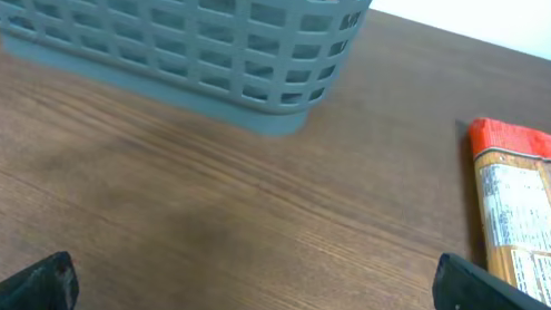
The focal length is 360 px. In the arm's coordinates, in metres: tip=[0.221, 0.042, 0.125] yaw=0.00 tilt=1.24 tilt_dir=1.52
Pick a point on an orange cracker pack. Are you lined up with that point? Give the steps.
Orange cracker pack: at (532, 216)
Where the gripper would land, going straight down: below the picture
Gap right in the picture ≈ 0.223 m
Gap up in the picture ≈ 0.108 m
Picture right, in the arm's axes = (cos(yaw), sin(yaw)) = (cos(0.00), sin(0.00)) = (1.000, 0.000)
Picture up, in the arm's axes = (-sin(yaw), cos(yaw)) = (0.000, 1.000)
Move = gap right × picture right + gap up × picture up = 0.223 × (1.000, 0.000) + 0.108 × (0.000, 1.000) = (0.223, 0.108) m
Target = tip + move = (0.221, 0.042) + (0.223, 0.108) = (0.444, 0.150) m
Length of the move = √(0.223² + 0.108²) = 0.248 m
Lined up (within 0.02 m)? 0.248 ≥ 0.02, so no
